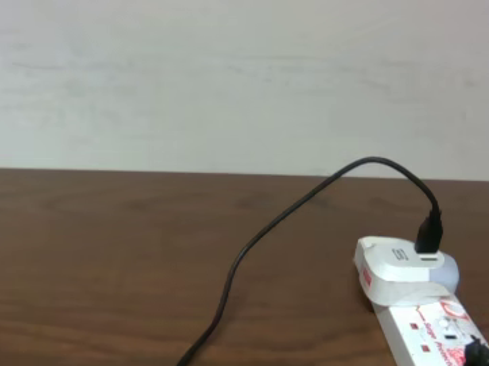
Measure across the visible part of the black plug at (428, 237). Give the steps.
Real size ≈ 3.4 cm
Endpoints: (424, 253), (436, 210)
Size in the image = sqrt((436 - 424)^2 + (253 - 210)^2) = 45 px
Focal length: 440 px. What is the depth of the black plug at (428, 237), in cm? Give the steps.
Depth = focal length * real size / size in the image = 440 * 3.4 / 45 = 33.2 cm
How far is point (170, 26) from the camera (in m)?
0.518
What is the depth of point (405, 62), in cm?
52.6
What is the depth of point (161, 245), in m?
0.457
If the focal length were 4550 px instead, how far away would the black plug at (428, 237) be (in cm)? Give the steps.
Depth = focal length * real size / size in the image = 4550 * 3.4 / 45 = 343.8 cm
